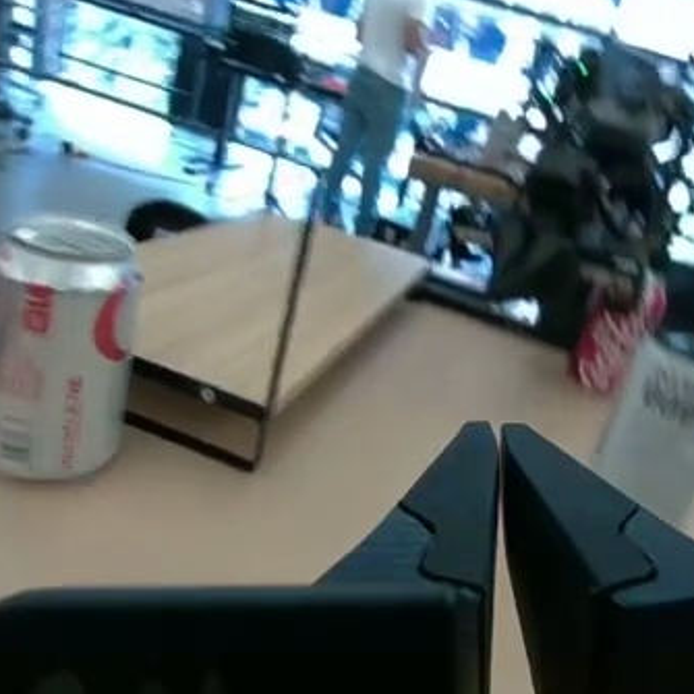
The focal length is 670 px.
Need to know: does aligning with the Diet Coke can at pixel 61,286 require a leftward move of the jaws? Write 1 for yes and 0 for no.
1

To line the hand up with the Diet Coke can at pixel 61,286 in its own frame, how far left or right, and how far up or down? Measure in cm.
left by 17.1 / down by 2.3

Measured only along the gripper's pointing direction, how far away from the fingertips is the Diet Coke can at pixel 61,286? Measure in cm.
18.1

